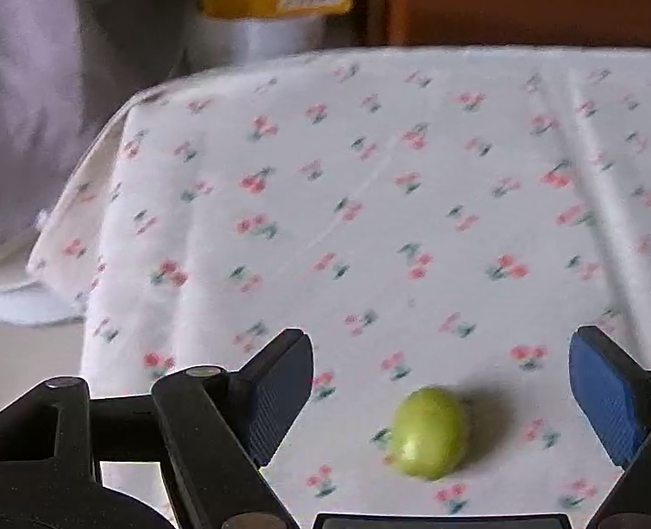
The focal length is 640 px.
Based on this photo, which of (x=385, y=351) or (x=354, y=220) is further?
(x=354, y=220)

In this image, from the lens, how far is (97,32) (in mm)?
436

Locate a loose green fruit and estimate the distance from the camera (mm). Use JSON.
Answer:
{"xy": [431, 432], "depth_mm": 218}

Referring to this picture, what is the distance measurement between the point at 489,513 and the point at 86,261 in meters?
0.295

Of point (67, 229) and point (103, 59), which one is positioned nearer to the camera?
point (67, 229)

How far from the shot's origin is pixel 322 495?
0.228 meters

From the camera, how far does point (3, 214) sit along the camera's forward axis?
501mm

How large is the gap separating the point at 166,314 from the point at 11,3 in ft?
0.917

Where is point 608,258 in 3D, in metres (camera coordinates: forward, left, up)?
(0.281, -0.131, 0.001)

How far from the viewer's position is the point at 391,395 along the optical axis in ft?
0.821

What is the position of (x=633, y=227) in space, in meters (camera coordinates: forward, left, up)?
(0.289, -0.150, 0.016)

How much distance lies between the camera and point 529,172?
31.1 centimetres

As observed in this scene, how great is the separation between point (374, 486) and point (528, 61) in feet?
0.853

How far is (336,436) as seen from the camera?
9.50 inches

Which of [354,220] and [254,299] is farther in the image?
[354,220]

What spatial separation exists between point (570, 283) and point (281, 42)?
34.4 centimetres

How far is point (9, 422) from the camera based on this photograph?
0.087 m

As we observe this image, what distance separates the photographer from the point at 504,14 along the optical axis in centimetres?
35.2
